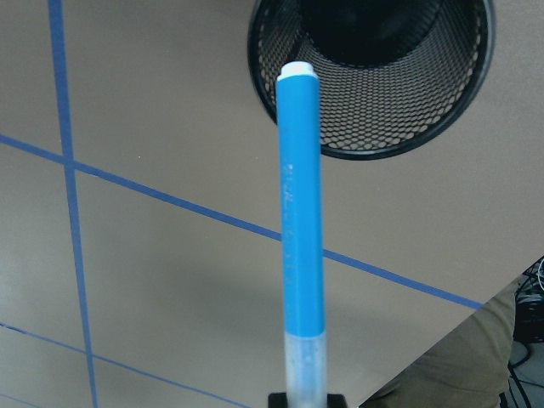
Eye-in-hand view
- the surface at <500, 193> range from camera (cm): 29.4
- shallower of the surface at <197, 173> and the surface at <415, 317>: surface at <197, 173>
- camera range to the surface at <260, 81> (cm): 16.0
